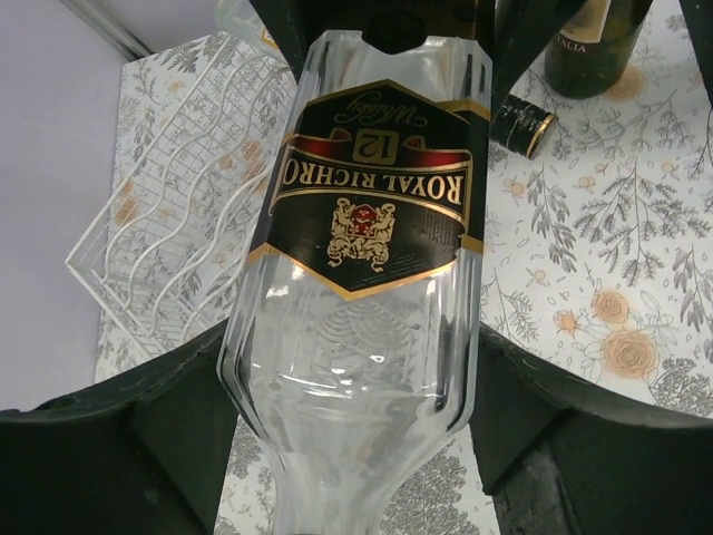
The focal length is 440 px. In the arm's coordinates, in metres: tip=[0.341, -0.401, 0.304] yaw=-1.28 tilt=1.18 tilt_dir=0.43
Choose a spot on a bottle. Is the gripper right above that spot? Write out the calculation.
Bottle: at (348, 362)
Going straight down, the gripper lands at: (352, 327)
Offset right in the image ≈ 0.013 m
Offset up in the image ≈ -0.015 m
Image right, in the arm's axes = (cos(yaw), sin(yaw)) = (cos(-1.28), sin(-1.28)) = (0.287, -0.958)
Image up, in the arm's axes = (-sin(yaw), cos(yaw)) = (0.958, 0.287)
Move = offset right × image right + offset up × image up = 0.013 × (0.287, -0.958) + (-0.015) × (0.958, 0.287) = (-0.011, -0.017) m
Goal = tip + move = (0.341, -0.401) + (-0.011, -0.017) = (0.330, -0.418) m
Distance to move = √((-0.011)² + (-0.017)²) = 0.02025 m
Lined up (within 0.02 m)? 0.02025 ≥ 0.02, so no
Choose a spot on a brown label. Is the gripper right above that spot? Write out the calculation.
Brown label: at (374, 200)
Going straight down, the gripper lands at: (352, 327)
Offset right in the image ≈ 0.019 m
Offset up in the image ≈ 0.029 m
Image right, in the arm's axes = (cos(yaw), sin(yaw)) = (cos(-1.28), sin(-1.28)) = (0.287, -0.958)
Image up, in the arm's axes = (-sin(yaw), cos(yaw)) = (0.958, 0.287)
Move = offset right × image right + offset up × image up = 0.019 × (0.287, -0.958) + 0.029 × (0.958, 0.287) = (0.033, -0.010) m
Goal = tip + move = (0.341, -0.401) + (0.033, -0.010) = (0.374, -0.411) m
Distance to move = √(0.033² + (-0.010)²) = 0.034 m
Lined up (within 0.02 m)? 0.034 ≥ 0.02, so no
